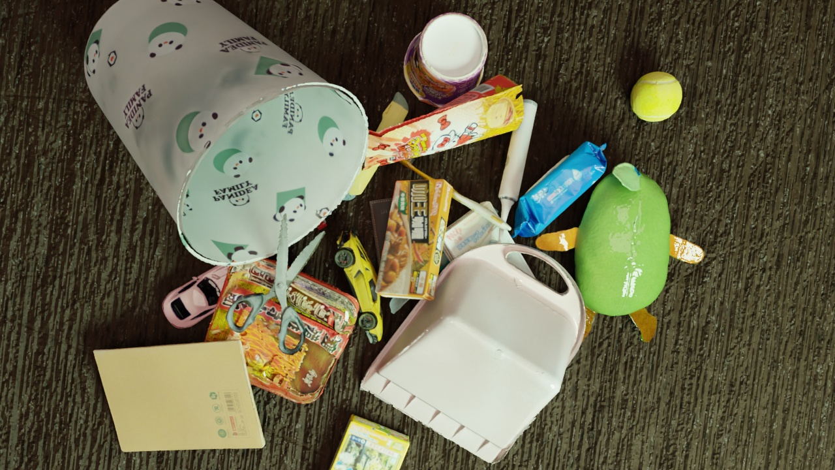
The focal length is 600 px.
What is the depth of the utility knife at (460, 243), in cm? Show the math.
Edge pixels: (390, 309), (499, 228)
True span parallel to the image plane: about 18.2 cm
Span in pixels = sqrt((499 - 390)^2 + (309 - 228)^2) = 136 px
Distance from the camera = focal length * true span / span in pixels = 600 * 18.2 / 136 = 80.3 cm
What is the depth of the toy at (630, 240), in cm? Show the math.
Edge pixels: (584, 337), (689, 241)
True span parallel to the image plane: about 18.7 cm
Span in pixels = sqrt((689 - 584)^2 + (337 - 241)^2) = 142 px
Distance from the camera = focal length * true span / span in pixels = 600 * 18.7 / 142 = 79.0 cm
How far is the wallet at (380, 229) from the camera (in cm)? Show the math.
Edge pixels: (372, 200), (442, 269)
True span parallel to the image plane: about 13.3 cm
Span in pixels = sqrt((442 - 372)^2 + (269 - 200)^2) = 98 px
Distance from the camera = focal length * true span / span in pixels = 600 * 13.3 / 98 = 81.4 cm
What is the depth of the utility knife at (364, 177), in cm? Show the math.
Edge pixels: (404, 97), (346, 200)
True span parallel to the image plane: about 15.9 cm
Span in pixels = sqrt((404 - 346)^2 + (200 - 97)^2) = 118 px
Distance from the camera = focal length * true span / span in pixels = 600 * 15.9 / 118 = 80.8 cm
